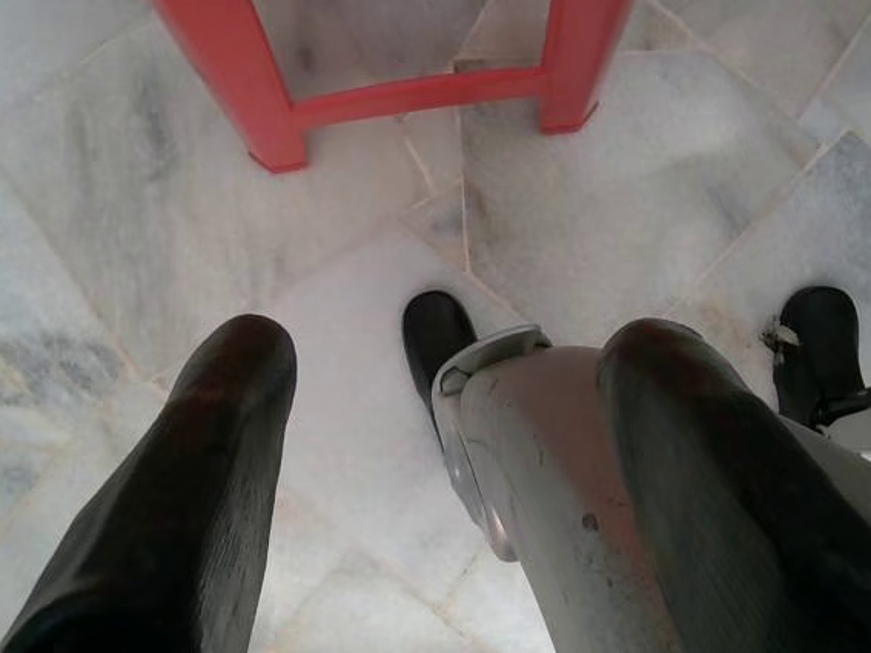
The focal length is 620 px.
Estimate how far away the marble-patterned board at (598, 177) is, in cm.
61.0
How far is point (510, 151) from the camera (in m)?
0.613
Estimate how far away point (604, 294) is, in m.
0.620
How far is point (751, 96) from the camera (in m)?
0.603
